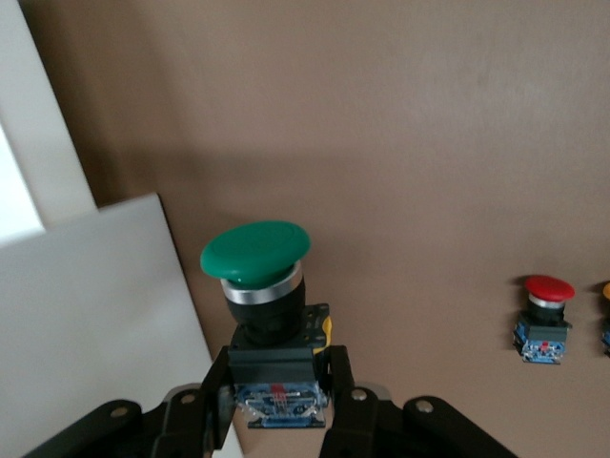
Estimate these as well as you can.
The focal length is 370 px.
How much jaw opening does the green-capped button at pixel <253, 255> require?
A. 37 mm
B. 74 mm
A

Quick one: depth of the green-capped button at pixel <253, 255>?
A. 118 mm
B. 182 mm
A

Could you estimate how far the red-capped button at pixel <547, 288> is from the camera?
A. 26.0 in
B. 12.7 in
B

